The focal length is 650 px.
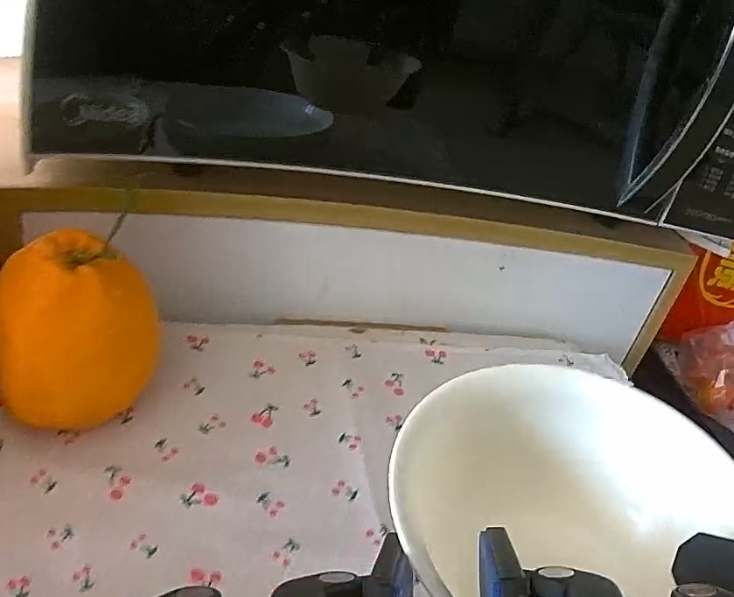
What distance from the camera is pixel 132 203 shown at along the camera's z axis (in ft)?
1.200

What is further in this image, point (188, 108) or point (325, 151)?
point (325, 151)

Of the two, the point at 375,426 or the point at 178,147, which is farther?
the point at 375,426

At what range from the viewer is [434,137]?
33.1cm

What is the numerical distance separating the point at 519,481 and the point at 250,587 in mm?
139

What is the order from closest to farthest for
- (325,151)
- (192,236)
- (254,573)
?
1. (254,573)
2. (325,151)
3. (192,236)

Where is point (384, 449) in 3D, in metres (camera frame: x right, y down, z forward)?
(0.009, 0.080, 0.341)

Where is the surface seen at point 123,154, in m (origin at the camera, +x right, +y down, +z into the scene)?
(-0.120, -0.073, 0.300)

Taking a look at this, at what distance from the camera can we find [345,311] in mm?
434

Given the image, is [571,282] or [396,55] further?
[571,282]

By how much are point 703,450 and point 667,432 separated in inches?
0.51

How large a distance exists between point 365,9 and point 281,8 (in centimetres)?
3.9

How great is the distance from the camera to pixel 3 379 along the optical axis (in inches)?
10.66

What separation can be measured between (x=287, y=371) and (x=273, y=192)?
0.352ft

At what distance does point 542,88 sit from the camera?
0.329m

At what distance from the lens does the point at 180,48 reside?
27.8 cm

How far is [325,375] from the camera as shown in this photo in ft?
1.248

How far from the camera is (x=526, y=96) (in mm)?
330

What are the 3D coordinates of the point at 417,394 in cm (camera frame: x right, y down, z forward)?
(3.0, 5.7, 38.4)

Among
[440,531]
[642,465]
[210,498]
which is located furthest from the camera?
[210,498]

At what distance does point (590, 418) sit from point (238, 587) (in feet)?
0.543

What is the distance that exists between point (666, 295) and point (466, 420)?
36.8 cm

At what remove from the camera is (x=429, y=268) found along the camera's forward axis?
1.406 ft
